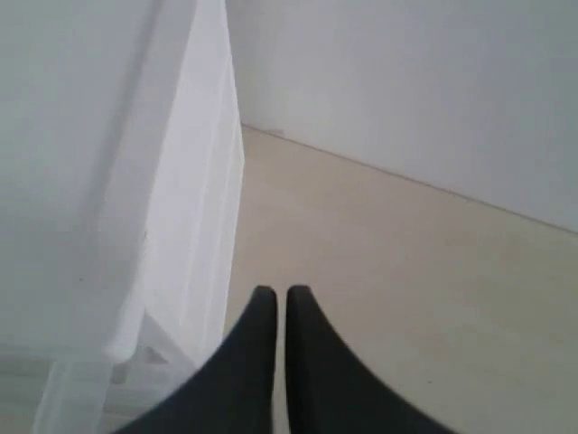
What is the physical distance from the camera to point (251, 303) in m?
0.102

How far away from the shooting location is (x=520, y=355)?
0.355 meters

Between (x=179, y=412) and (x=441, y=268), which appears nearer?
(x=179, y=412)

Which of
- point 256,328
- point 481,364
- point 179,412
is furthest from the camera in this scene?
point 481,364

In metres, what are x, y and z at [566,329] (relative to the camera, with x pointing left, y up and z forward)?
(-0.227, -0.106, 0.366)

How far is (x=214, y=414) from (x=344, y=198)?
1.223 feet

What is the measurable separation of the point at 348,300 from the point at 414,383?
0.079 metres

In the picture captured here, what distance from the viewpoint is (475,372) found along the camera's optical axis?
1.140 ft

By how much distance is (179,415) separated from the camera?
6.2 centimetres

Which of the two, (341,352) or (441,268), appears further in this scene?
(441,268)

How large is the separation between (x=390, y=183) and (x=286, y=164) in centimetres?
10.5

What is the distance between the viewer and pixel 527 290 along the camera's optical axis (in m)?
0.383

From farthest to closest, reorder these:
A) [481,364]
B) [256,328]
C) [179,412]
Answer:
[481,364], [256,328], [179,412]

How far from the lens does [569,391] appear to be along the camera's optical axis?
1.118 feet

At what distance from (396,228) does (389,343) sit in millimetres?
105

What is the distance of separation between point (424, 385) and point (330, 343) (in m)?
0.294

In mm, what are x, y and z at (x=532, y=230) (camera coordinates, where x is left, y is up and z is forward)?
(-225, -28, 414)

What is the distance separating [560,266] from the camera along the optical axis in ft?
1.299

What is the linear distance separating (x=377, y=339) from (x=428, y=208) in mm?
138

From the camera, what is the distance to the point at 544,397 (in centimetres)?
33.9

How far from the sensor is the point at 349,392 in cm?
7.1

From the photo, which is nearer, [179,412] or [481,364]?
[179,412]

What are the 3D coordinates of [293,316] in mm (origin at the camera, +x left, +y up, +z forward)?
(-1, -26, 99)
